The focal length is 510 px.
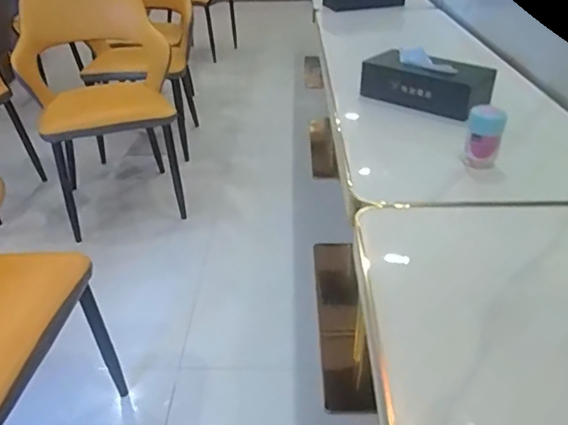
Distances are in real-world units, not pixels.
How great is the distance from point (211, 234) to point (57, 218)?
1.938 ft

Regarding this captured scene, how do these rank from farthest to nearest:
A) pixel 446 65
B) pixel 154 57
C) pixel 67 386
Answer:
pixel 154 57 > pixel 67 386 > pixel 446 65

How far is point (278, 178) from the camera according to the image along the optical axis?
2.202 m

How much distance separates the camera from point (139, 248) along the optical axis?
1719 mm

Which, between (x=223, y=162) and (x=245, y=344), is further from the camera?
(x=223, y=162)

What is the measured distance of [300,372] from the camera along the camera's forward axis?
1311mm

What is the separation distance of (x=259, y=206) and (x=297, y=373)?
0.809 metres

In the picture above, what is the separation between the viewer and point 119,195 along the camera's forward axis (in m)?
1.948

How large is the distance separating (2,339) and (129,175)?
52.40 inches

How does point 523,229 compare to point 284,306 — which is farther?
point 284,306

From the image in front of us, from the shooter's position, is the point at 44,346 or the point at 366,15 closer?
the point at 44,346

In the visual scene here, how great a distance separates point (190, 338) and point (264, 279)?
0.984 feet

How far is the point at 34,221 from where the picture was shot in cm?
189.3

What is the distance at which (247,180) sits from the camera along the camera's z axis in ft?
7.176

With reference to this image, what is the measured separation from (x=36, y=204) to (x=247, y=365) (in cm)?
117.4

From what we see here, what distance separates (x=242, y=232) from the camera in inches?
71.08

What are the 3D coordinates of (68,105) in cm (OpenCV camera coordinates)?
(-71.3, -35.5, 170.2)

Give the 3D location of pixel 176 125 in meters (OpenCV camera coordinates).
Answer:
(-0.481, -0.390, 2.312)

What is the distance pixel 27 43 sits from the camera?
174.1cm

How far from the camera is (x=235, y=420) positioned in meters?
1.247

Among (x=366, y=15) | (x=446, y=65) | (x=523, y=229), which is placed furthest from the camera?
(x=366, y=15)

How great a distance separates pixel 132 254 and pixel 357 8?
1071 millimetres

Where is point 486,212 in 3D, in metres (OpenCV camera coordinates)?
(0.241, -0.001, 0.613)
